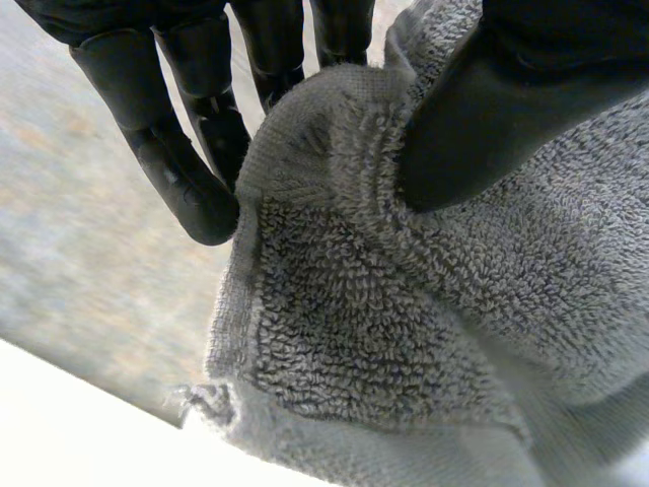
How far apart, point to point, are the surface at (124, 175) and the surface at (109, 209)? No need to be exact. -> ~6 cm
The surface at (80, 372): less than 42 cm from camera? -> No
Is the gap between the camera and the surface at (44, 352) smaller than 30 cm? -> No
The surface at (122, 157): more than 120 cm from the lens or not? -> No
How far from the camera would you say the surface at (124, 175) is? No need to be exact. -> ~61 cm
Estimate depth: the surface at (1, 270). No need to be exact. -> ~57 cm
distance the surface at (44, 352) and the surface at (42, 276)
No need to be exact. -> ~12 cm
